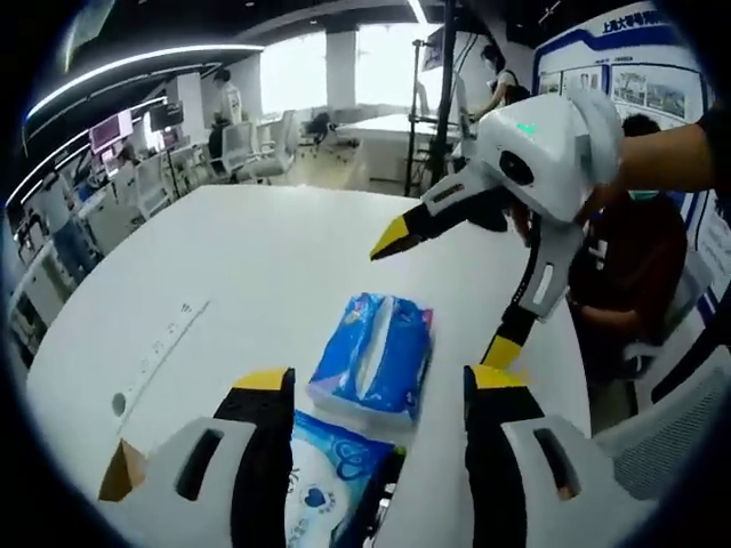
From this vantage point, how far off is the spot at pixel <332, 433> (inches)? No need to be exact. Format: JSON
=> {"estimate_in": 6}
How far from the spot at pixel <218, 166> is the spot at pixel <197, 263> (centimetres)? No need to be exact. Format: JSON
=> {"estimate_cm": 253}
